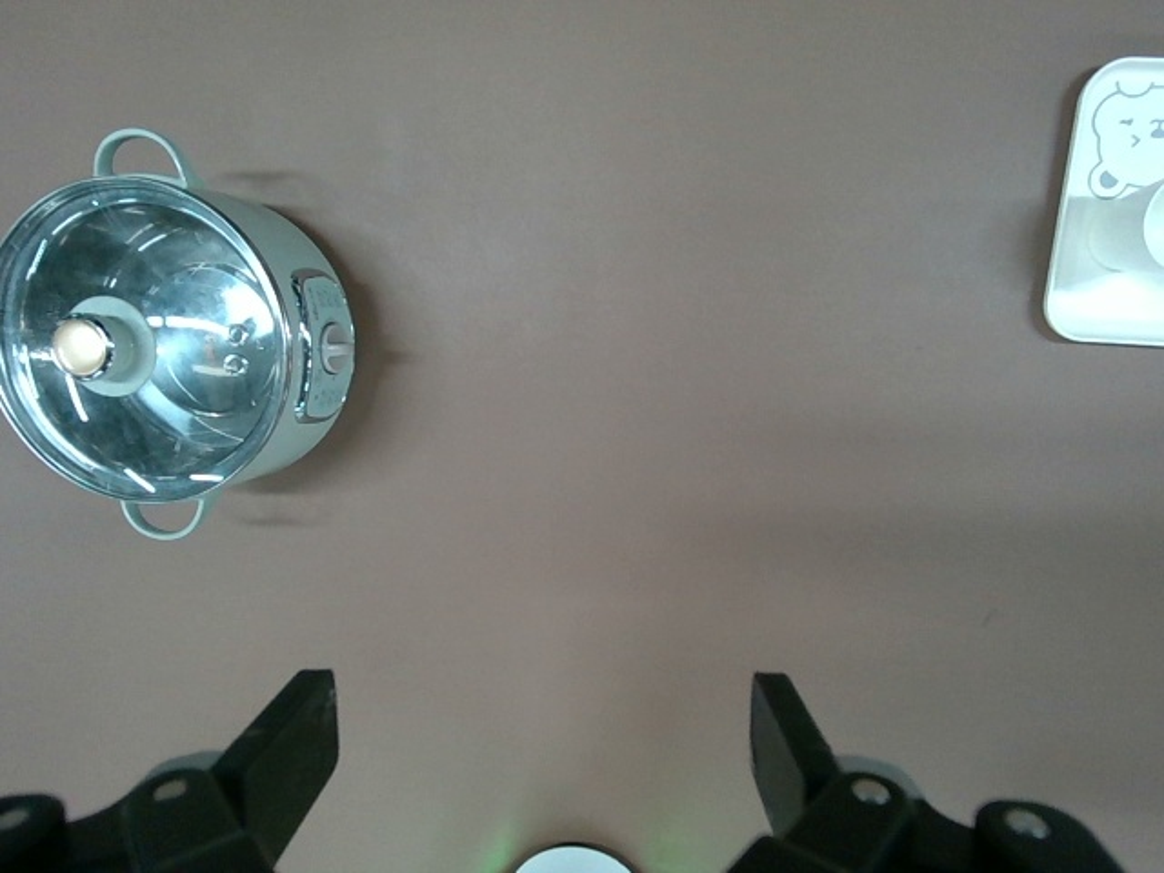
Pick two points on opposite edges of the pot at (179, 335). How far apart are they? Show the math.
True size ~ 26.6 cm
Opposite edges: (41, 458), (283, 216)
Apparent size = sqrt((283 - 41)**2 + (458 - 216)**2) = 342 px
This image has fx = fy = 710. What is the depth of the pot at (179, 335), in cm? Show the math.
Distance = focal length * true size / apparent size = 710 * 26.6 / 342 = 55.2 cm
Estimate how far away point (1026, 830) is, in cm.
9.3
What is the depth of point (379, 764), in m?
0.71
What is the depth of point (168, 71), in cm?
61.6
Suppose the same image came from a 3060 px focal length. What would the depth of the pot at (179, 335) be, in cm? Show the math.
Distance = focal length * true size / apparent size = 3060 * 26.6 / 342 = 238.0 cm
